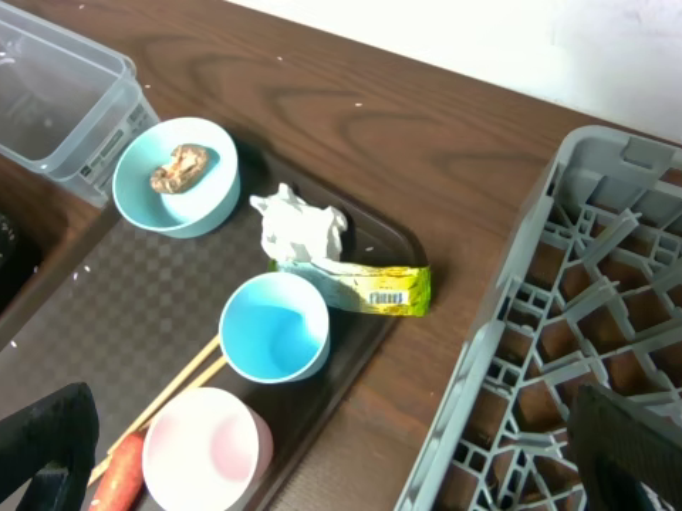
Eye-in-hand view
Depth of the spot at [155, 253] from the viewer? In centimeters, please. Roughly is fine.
about 45 centimeters

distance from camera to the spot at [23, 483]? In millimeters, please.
about 72 millimeters

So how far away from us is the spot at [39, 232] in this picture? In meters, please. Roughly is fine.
about 0.48 meters

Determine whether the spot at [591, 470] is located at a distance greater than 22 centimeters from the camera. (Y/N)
N

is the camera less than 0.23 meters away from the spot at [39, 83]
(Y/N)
N

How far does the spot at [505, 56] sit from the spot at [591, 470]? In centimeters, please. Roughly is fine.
about 43 centimeters

